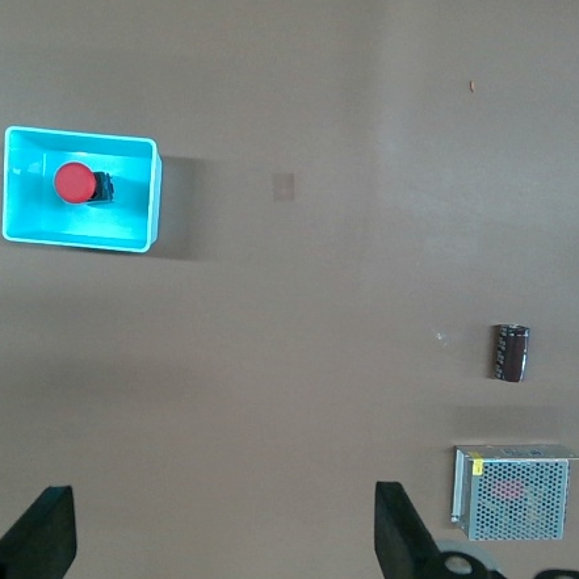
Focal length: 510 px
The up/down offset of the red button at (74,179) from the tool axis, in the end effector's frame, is 15 centimetres up.
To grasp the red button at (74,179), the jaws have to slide left.
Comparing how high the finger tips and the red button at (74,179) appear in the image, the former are lower.
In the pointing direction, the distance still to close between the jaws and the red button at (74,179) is 32 centimetres.
